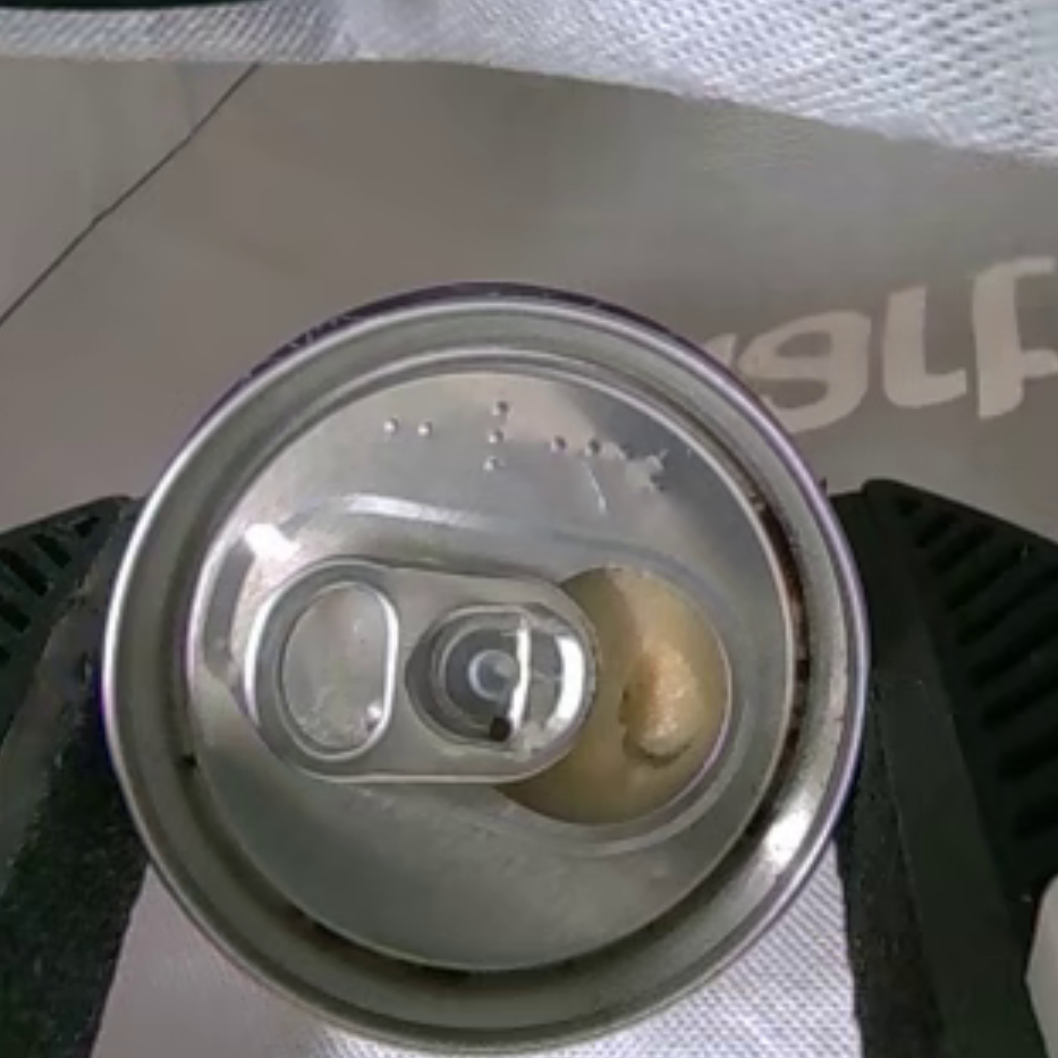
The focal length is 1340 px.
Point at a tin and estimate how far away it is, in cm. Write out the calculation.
Location: (484, 637)
Opposite edges: (216, 941), (758, 400)
Size in the image = √((758 - 216)² + (941 - 400)²) = 766 px
Actual size ≈ 5.5 cm
Depth = focal length × actual size / size in the image = 1340 × 5.5 / 766 = 9.6 cm
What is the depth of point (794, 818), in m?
0.097
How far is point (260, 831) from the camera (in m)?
0.097
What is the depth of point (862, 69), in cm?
10.1
